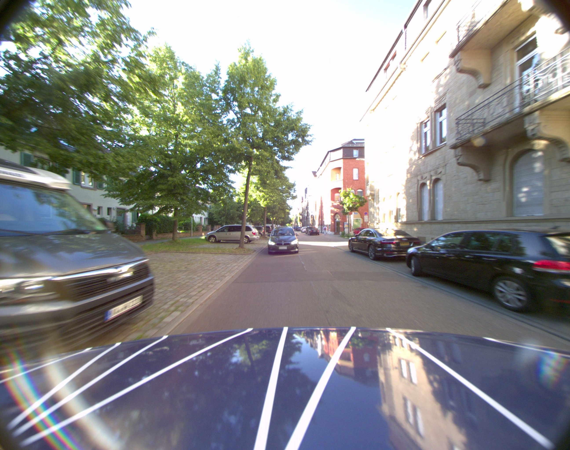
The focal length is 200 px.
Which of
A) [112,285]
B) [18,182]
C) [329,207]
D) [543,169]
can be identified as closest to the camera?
[112,285]

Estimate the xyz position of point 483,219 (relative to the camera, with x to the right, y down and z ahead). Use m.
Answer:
(7.48, -0.29, 7.56)

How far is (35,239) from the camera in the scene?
2413 mm

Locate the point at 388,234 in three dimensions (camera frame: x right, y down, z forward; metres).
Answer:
(4.64, 0.35, 9.04)

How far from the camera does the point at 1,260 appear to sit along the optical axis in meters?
1.93

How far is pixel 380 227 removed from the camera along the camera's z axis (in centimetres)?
1678

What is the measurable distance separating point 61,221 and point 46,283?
5.37ft

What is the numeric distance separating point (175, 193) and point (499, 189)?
15.9 meters

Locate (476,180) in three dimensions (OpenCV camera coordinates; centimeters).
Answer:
(747, -184, 787)

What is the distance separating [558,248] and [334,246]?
46.5 feet

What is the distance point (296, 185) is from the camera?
23756 millimetres

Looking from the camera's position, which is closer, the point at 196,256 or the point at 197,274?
the point at 197,274

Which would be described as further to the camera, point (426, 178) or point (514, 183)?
point (426, 178)

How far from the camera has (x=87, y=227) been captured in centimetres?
337

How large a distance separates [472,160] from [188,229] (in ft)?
85.8

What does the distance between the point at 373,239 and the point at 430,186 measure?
4.45 meters

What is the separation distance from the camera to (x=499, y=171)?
7000mm

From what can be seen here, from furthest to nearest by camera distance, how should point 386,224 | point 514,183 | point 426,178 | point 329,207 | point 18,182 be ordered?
point 329,207
point 386,224
point 426,178
point 514,183
point 18,182

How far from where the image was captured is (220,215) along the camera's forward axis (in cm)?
2693

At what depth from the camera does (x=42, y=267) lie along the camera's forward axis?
2063 millimetres

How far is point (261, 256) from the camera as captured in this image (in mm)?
11742

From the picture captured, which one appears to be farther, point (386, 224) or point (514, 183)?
point (386, 224)

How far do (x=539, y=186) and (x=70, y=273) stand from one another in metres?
10.9
